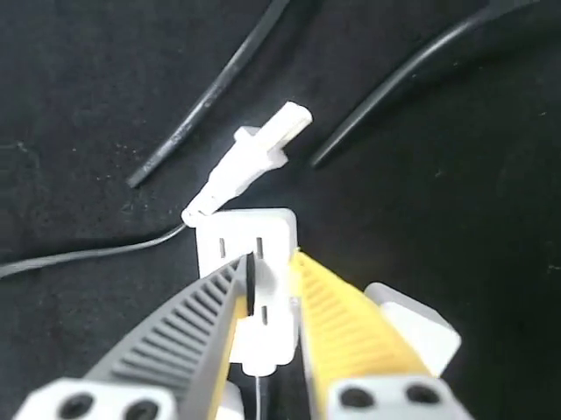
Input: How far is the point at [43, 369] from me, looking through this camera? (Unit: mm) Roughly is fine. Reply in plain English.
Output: The camera is separated from the point at [43, 369] by 140 millimeters.
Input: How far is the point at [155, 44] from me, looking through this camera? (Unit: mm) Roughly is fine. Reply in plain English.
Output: The camera is separated from the point at [155, 44] by 119 millimeters.
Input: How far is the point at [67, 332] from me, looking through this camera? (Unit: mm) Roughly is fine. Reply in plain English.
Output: The camera is separated from the point at [67, 332] by 137 millimeters.
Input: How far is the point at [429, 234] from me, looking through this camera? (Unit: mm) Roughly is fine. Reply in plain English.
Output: The camera is separated from the point at [429, 234] by 131 millimeters.
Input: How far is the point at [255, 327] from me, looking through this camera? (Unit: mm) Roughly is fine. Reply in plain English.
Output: The camera is separated from the point at [255, 327] by 124 millimeters.
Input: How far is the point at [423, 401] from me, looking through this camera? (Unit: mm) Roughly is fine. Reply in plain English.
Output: The camera is separated from the point at [423, 401] by 74 millimeters.
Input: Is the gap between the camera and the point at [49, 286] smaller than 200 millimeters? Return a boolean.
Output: True
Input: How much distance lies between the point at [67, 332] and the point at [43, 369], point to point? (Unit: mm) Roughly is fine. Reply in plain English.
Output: In the real scene, the point at [67, 332] and the point at [43, 369] are separated by 17 millimeters, point to point.
